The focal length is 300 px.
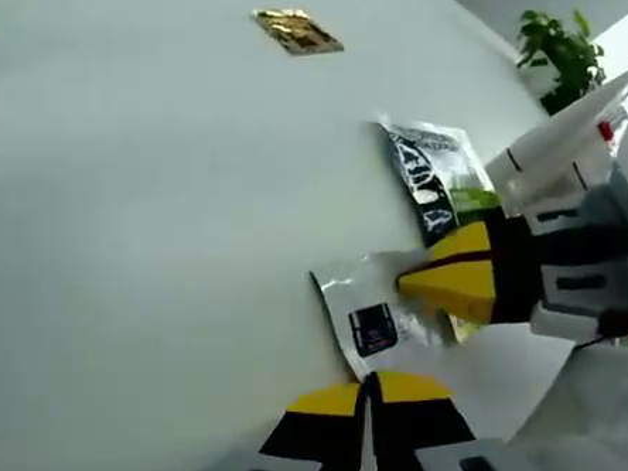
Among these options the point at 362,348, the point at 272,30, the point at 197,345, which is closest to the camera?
the point at 197,345

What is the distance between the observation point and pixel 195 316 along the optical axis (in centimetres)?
10.4

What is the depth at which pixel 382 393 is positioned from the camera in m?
0.085

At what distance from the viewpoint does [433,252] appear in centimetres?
13.7

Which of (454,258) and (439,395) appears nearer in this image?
(439,395)

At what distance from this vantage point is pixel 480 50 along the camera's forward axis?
0.534 metres

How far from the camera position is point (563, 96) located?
0.651 m

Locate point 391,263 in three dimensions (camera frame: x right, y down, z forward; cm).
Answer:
(4.0, 1.5, 15.2)

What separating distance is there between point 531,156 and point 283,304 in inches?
9.22

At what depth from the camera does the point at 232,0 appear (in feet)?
0.637

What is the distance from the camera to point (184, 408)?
0.088 meters

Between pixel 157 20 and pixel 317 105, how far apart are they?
0.140 meters

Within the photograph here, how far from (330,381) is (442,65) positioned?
1.273ft

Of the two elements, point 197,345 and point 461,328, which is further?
point 461,328

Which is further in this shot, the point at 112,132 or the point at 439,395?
the point at 112,132

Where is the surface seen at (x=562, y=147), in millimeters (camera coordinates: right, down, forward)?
(203, -75, 178)

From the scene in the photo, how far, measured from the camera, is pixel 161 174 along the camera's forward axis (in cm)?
11.9

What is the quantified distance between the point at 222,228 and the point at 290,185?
41 millimetres

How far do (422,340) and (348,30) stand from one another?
0.926ft

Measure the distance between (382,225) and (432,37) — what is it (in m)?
0.399

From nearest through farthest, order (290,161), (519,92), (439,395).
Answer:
(439,395) < (290,161) < (519,92)

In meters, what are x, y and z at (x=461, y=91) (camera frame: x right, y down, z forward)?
(0.182, -0.184, 0.314)

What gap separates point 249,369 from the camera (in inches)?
4.10
